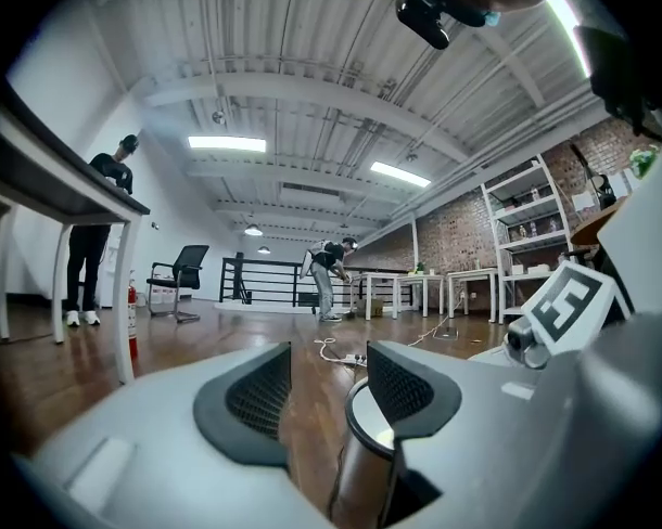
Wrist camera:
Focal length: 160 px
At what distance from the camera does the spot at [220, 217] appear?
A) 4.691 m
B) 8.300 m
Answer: A) 4.691 m
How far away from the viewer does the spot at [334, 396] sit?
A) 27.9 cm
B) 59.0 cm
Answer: B) 59.0 cm
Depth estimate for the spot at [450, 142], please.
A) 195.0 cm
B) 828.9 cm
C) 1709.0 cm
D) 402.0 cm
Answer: A) 195.0 cm
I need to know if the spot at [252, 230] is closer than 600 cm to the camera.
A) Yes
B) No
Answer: A) Yes
